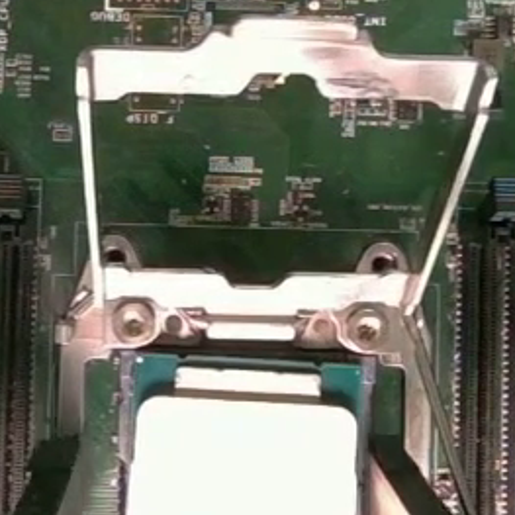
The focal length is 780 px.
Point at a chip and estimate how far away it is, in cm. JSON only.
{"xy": [243, 500], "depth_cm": 14.7}
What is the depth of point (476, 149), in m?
0.166
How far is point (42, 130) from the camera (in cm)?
16.2
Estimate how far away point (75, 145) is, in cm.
16.2
